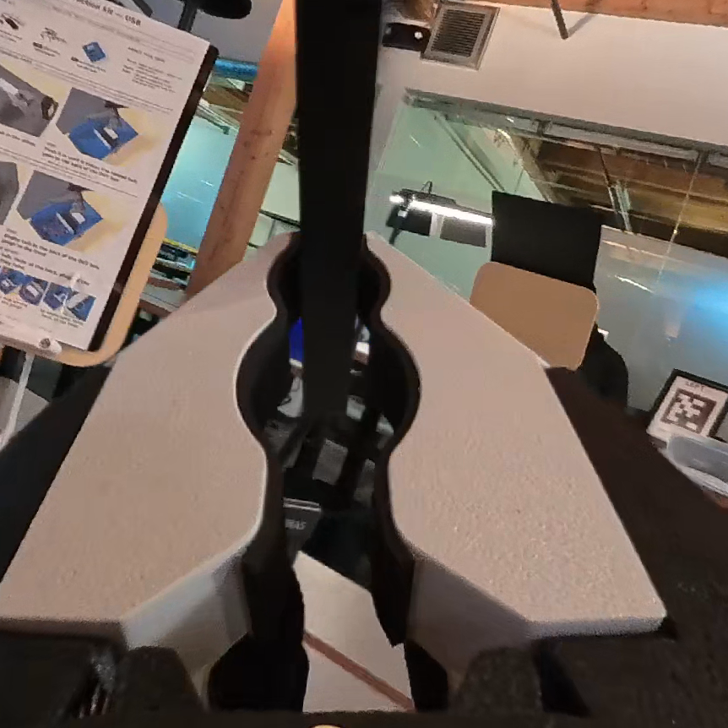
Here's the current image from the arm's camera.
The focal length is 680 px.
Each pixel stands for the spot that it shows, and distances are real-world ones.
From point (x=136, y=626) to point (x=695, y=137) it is 169 inches.
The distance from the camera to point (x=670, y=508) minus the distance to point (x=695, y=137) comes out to -143 inches.
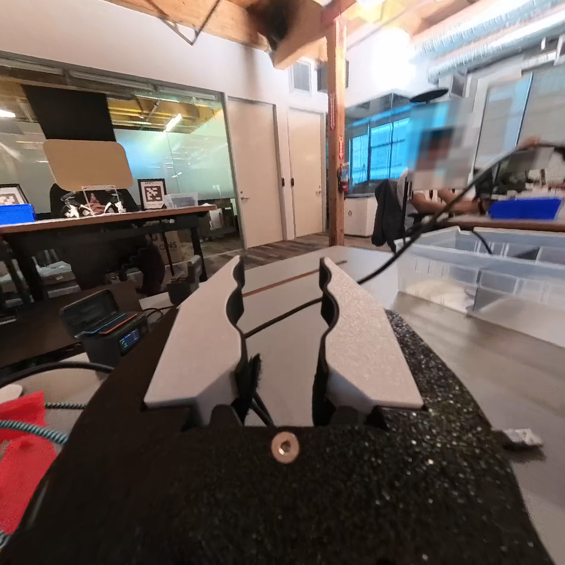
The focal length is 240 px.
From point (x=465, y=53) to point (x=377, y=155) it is 71 inches.
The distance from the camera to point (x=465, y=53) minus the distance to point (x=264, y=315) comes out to 135 inches.
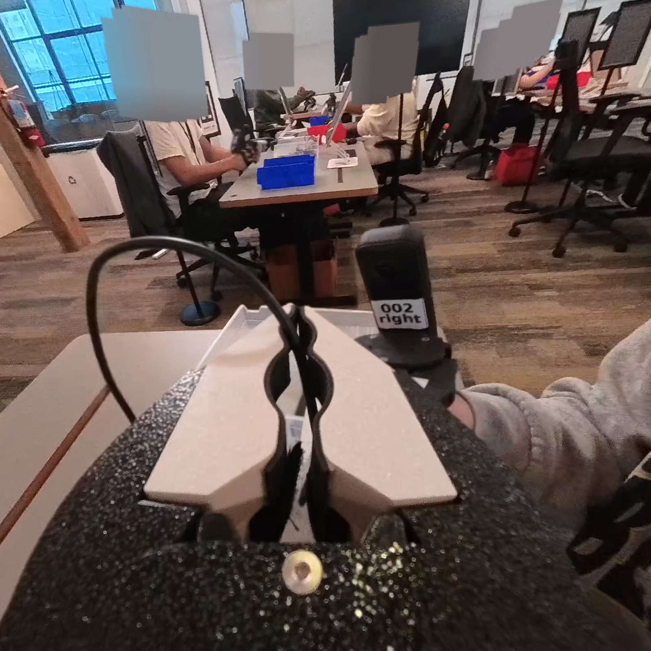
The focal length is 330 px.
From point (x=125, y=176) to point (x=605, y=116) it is 126 inches.
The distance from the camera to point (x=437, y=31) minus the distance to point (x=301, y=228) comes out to 112 inches.
